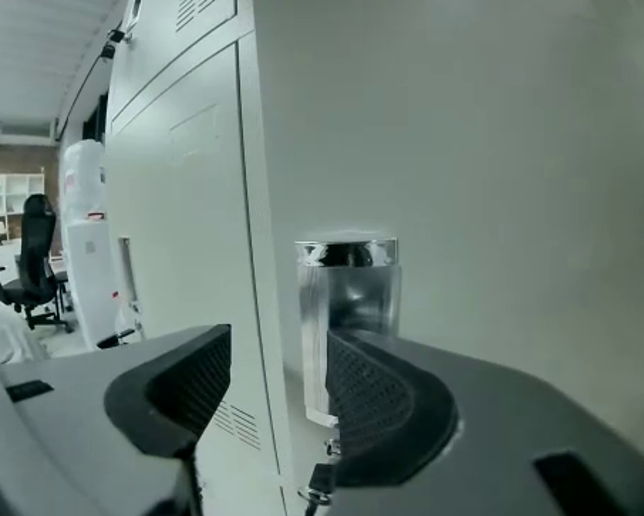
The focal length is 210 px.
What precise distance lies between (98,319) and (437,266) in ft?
4.831

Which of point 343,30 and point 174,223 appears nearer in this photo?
point 343,30

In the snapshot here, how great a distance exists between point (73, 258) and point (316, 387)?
53.68 inches

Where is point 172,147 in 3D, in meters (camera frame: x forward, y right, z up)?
(0.141, -0.128, 0.095)

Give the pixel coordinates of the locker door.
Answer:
(499, 145)

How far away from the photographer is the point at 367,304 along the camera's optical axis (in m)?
0.116

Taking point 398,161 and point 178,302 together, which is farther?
point 178,302

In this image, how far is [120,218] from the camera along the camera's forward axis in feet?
0.662

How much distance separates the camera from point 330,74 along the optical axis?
9.1 centimetres

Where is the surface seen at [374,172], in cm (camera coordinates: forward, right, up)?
(9.9, 2.6, 4.0)

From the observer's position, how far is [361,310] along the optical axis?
11.9cm

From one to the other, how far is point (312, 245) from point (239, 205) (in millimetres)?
56

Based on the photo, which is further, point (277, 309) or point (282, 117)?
point (277, 309)

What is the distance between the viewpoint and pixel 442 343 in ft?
0.353

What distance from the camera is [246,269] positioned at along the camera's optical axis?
13.9 cm

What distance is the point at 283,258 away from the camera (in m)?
0.127

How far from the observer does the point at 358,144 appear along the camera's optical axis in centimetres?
9.8

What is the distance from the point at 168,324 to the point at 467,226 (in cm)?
26.9
